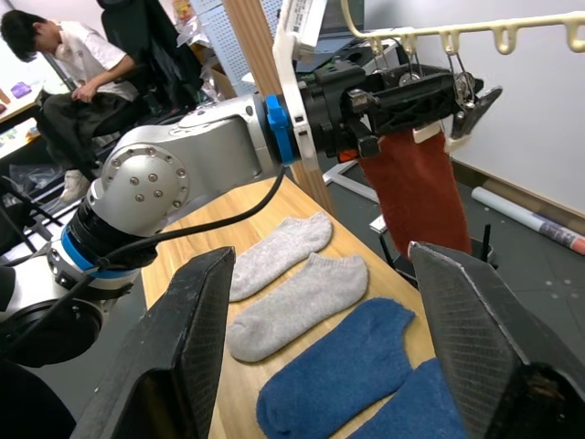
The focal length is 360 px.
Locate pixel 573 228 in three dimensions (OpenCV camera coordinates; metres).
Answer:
(0.838, 0.017, 1.049)

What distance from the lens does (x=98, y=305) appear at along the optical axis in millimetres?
256

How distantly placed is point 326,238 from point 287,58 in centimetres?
29.4

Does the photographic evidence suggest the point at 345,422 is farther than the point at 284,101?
Yes

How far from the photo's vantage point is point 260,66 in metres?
0.494

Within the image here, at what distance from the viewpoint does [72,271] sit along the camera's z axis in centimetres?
23.6

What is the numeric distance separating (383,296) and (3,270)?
0.335m

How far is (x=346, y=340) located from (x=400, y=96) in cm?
24.2

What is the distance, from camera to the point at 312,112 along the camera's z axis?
0.221 metres

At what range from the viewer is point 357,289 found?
396 mm

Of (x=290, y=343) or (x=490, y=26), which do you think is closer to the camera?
(x=490, y=26)

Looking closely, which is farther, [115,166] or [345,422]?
[345,422]

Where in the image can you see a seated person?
(84, 55)

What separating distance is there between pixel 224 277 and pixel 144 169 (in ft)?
0.460

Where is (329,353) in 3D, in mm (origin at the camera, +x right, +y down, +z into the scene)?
(36, 130, 353)

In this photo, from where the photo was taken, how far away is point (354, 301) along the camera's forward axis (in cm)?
38.9

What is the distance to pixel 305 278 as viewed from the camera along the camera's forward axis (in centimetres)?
43.5

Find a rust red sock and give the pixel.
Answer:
(417,188)

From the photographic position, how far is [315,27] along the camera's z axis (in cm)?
21.0
